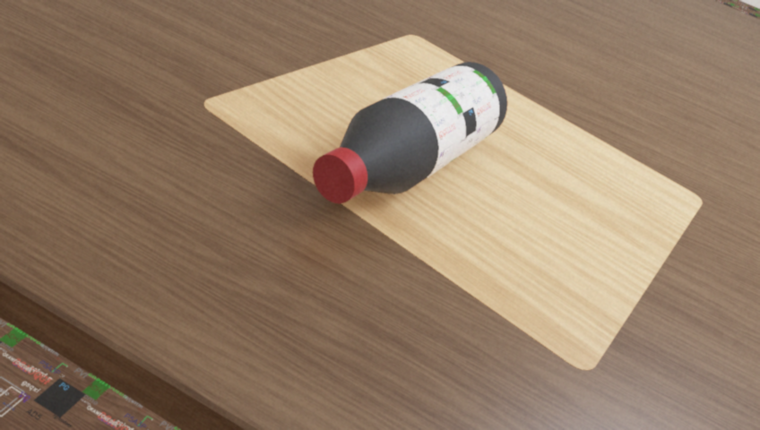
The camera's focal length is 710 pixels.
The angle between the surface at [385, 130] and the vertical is 64°.
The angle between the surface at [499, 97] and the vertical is 40°.
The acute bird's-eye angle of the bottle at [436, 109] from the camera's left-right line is 56°.
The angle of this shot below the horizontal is 36°.
